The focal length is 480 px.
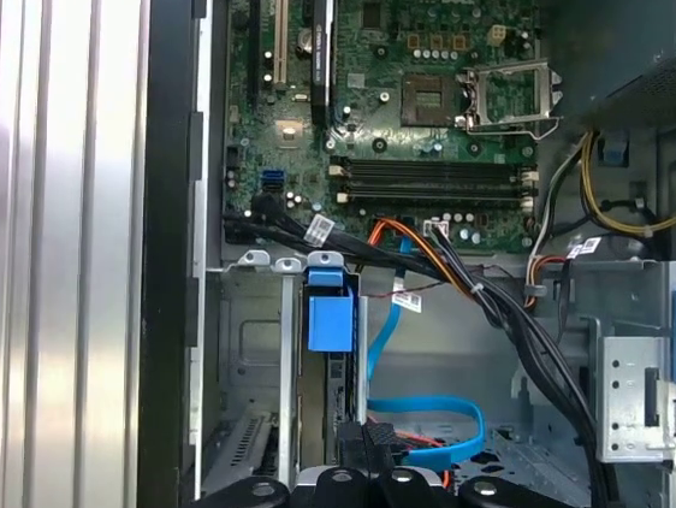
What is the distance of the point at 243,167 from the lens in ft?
1.212

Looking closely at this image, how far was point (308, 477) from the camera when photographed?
0.118 m

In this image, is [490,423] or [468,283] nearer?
[468,283]

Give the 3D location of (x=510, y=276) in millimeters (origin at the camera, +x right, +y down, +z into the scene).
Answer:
(137, 18, 379)

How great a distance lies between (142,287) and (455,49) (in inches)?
11.81

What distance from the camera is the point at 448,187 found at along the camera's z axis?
370mm

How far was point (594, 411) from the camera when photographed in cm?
25.6

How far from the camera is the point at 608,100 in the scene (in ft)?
1.001

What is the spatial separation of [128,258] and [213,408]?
0.143 metres

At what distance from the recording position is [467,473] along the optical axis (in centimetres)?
31.2

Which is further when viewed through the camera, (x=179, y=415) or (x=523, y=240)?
(x=523, y=240)

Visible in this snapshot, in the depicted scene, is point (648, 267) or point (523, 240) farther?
point (523, 240)

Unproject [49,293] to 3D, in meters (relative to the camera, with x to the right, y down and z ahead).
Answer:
(-0.232, 0.032, 0.378)

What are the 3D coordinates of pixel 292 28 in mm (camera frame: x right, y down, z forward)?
(-35, -176, 374)

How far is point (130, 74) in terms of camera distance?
15.42 inches

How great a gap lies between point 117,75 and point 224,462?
1.036 ft

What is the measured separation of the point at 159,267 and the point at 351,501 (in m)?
0.144

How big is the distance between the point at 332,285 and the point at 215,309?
0.529ft

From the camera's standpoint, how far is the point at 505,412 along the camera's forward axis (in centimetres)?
38.9

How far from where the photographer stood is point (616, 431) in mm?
228

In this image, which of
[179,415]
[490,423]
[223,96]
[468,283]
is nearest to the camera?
[179,415]

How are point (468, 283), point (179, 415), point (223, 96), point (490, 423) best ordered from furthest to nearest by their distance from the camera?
point (490, 423)
point (223, 96)
point (468, 283)
point (179, 415)

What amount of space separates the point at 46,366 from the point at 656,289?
0.424 m
